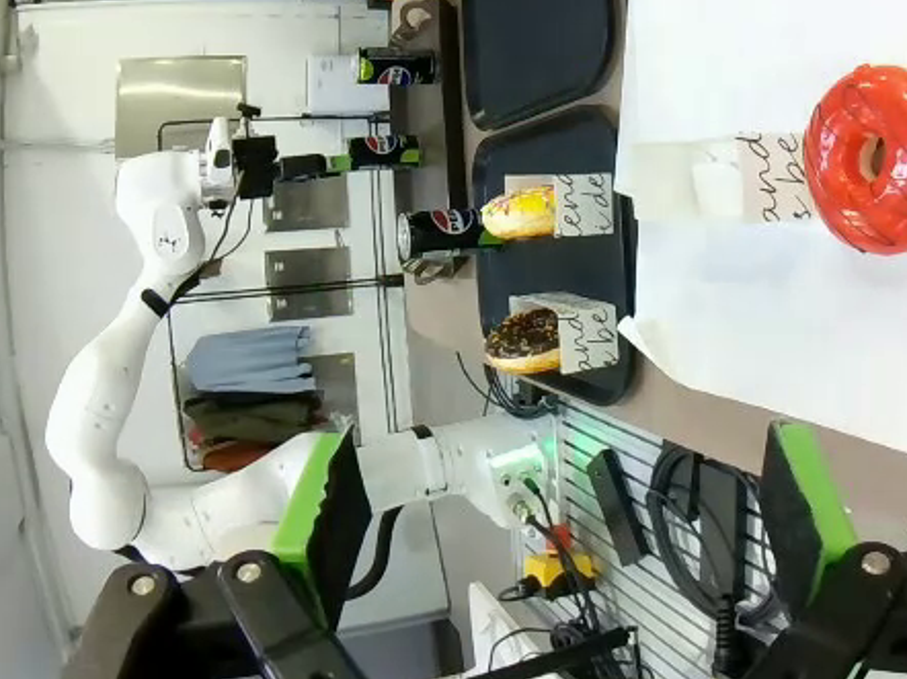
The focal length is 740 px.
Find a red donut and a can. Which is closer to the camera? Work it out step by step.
Red donut: pixel (885, 152), depth ~ 32.0 cm
Can: pixel (384, 66), depth ~ 98.5 cm
Depths: 32.0 < 98.5
Answer: red donut
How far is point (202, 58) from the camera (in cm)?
439.0
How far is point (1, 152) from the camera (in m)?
3.847
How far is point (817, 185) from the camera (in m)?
0.356
